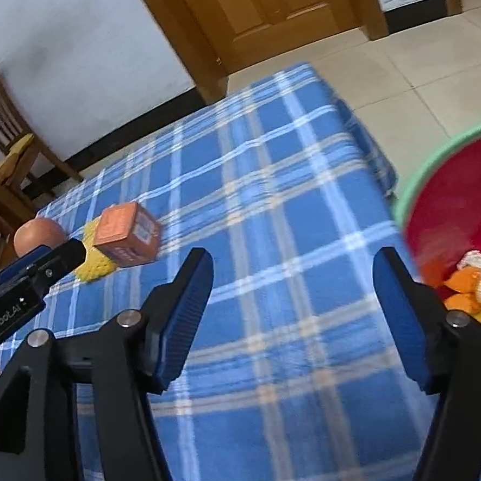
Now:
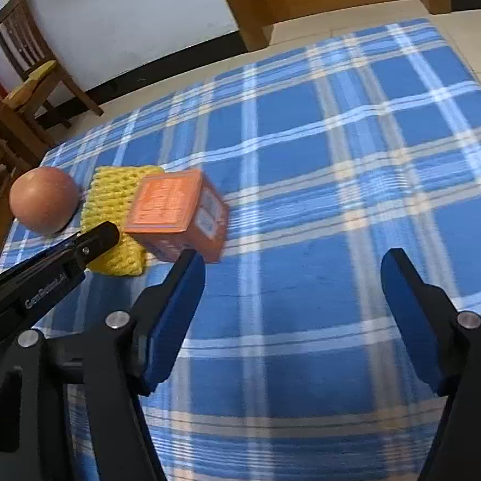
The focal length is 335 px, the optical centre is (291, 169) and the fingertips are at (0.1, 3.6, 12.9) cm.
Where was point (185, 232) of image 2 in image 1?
[126, 239]
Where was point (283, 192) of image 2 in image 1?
[194, 209]
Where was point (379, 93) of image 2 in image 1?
[259, 130]
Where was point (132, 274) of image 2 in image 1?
[97, 279]
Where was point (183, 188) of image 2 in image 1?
[125, 212]
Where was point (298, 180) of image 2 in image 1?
[203, 200]
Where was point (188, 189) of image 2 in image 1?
[128, 213]
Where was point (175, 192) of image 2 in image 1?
[121, 216]
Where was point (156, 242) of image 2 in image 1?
[112, 249]
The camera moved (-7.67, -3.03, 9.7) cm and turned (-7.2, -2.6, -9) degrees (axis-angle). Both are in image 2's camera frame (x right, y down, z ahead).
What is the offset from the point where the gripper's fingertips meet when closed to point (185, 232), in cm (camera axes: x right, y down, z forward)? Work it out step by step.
Same point in image 1: (126, 239)
Lens distortion: significant, but it mostly cancels in the depth
Without the rotation = (126, 239) rotated by (7.2, 2.6, 9) degrees = (141, 171)
Disparity in y = 171 - 232 = -61 px
Pixels from centre = 171 - 169 = 2 px
Depth = (focal length * move down - pixels from centre * move ahead) / disparity = (335 * (-3.03) - 2 * 9.7) / (-61) = (-1015.05 - 19.4) / (-61) = -1034.45 / (-61) = 17.0 cm
Right of the camera ≈ -5.6 cm
Down from the camera ≈ 3.4 cm
From the fingertips = (right, down, depth) - fingertips = (-5.6, 3.4, 17.0) - (0.1, 3.6, 12.9) = (-5.7, -0.2, 4.1) cm
Between the fingers? no
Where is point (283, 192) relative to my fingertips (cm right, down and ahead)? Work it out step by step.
Same point in image 1: (194, 209)
Lens distortion: too large to triangulate
Depth ≈ 22.2 cm
Right of the camera = (x - centre x) * depth / focal length = (283 - 291) * 22.2 / 335 = -0.5 cm
Down from the camera = (y - centre y) * depth / focal length = (192 - 169) * 22.2 / 335 = 1.5 cm
From the fingertips = (right, down, depth) - fingertips = (-0.5, 1.5, 22.2) - (0.1, 3.6, 12.9) = (-0.6, -2.1, 9.3) cm
Between the fingers? no
